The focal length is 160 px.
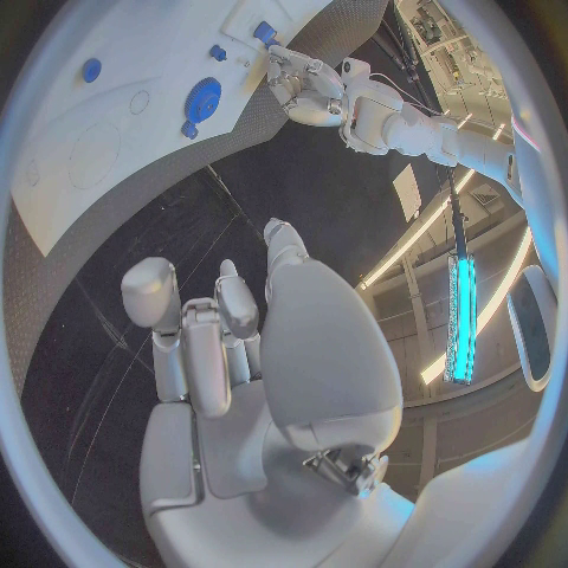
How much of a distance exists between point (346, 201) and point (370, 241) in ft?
1.146

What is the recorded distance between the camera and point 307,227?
43.04 inches

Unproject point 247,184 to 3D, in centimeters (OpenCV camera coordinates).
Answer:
(-19.7, -51.7, 94.4)

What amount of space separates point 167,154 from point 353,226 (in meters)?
1.166

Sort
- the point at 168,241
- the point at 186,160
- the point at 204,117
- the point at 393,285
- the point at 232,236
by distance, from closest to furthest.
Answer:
the point at 204,117 → the point at 186,160 → the point at 168,241 → the point at 232,236 → the point at 393,285

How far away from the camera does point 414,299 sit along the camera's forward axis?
2.001 meters

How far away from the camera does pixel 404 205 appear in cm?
95.3

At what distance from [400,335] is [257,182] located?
2984mm

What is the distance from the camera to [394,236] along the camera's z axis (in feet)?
3.575

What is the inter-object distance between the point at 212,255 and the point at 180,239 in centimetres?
18.8

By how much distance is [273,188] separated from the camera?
968 mm

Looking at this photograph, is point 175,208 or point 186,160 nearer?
point 186,160

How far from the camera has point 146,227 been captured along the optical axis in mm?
586

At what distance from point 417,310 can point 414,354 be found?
2.189 feet

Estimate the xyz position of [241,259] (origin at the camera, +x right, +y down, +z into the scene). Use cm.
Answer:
(-22.3, -12.0, 95.9)

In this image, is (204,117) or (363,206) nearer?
(204,117)

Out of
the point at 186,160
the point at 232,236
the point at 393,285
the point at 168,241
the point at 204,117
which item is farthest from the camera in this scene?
the point at 393,285

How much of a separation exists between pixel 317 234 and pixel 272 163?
502mm

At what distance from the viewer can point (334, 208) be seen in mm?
1026

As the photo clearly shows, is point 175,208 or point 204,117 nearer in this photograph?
point 204,117

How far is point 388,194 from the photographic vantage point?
94.7 cm

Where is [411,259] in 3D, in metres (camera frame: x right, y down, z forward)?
(2.599, -0.384, 2.486)

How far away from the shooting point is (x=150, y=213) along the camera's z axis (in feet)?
1.958
